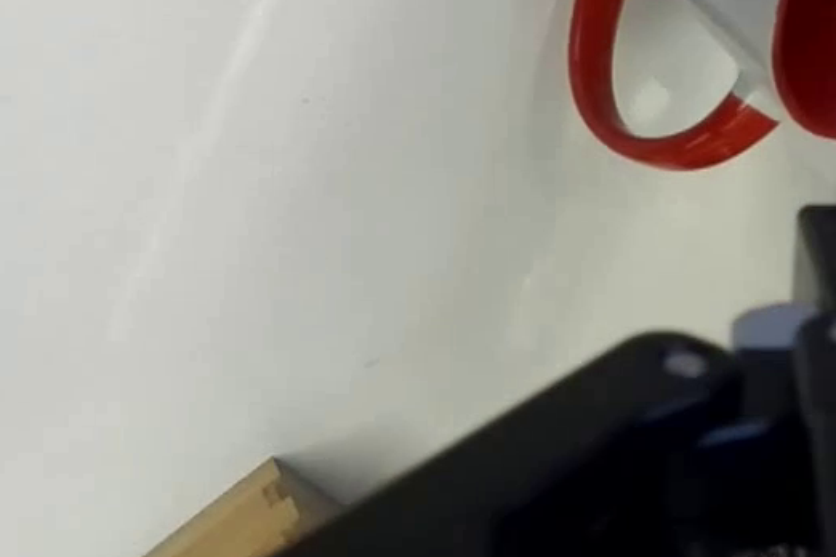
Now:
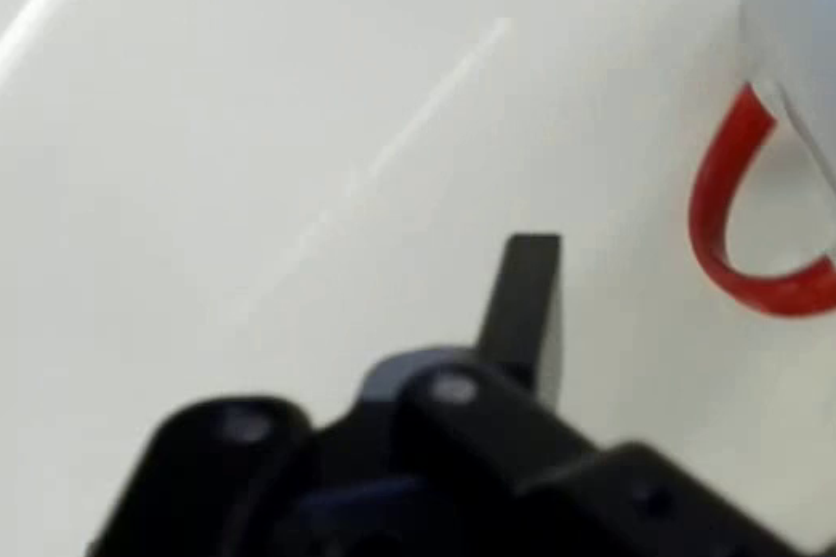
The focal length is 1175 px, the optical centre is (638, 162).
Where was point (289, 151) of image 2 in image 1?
[130, 165]
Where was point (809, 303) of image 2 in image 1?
[724, 146]
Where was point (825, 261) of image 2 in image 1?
[732, 100]
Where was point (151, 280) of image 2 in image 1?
[30, 348]
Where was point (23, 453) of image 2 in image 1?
out of view
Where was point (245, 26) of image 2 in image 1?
[31, 48]
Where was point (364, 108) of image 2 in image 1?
[196, 93]
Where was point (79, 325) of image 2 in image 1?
out of view
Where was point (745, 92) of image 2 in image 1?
out of view
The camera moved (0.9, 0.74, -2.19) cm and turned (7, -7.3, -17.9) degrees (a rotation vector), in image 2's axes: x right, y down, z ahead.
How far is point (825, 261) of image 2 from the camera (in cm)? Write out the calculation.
Match in image 1: (732, 100)
Lens distortion: small
Corrected for the turn = (732, 100) rotated by (-7, 7.3, 17.9) degrees = (876, 298)
Shift in x = 876 - 825 = 51 px
Pixels from centre = 876 - 638 = 238 px
Depth = (focal length * move right - pixels from centre * move ahead) / shift = (1175 * 0.9 - 238 * (-2.19)) / 51 = (1057.5 - (-521.22)) / 51 = 1578.72 / 51 = 31.0 cm
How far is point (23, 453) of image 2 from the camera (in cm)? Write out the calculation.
Match in image 1: out of view, so can't triangulate
Depth by eye: about 39.3 cm
